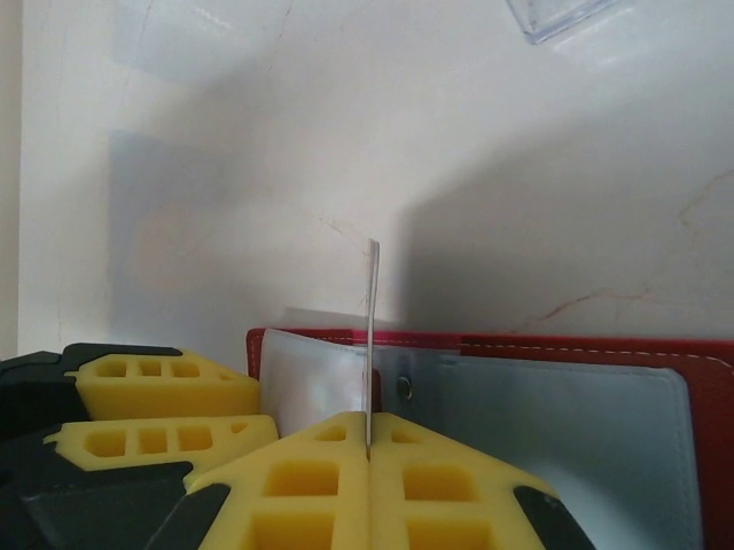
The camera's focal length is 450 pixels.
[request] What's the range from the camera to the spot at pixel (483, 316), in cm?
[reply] 11.6 cm.
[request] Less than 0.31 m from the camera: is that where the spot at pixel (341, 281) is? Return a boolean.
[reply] True
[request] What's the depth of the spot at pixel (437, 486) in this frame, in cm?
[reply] 7.3 cm.
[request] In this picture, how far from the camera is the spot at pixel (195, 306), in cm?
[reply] 22.6 cm.
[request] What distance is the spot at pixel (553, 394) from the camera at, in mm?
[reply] 102 mm.
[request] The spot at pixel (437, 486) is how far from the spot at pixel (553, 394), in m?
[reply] 0.044 m.
